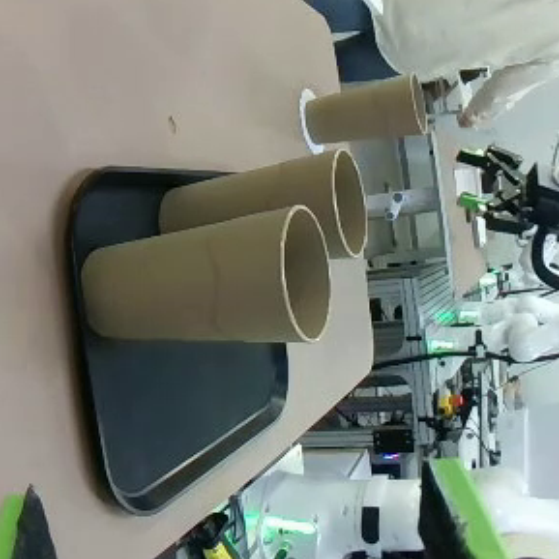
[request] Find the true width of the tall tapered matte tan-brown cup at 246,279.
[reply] Around 7 cm across.
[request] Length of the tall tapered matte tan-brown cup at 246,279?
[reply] Estimated 17 cm.
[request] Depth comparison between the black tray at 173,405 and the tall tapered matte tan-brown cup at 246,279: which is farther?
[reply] That's the black tray.
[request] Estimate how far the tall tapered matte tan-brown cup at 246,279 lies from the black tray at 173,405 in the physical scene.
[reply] Around 21 cm, point to point.
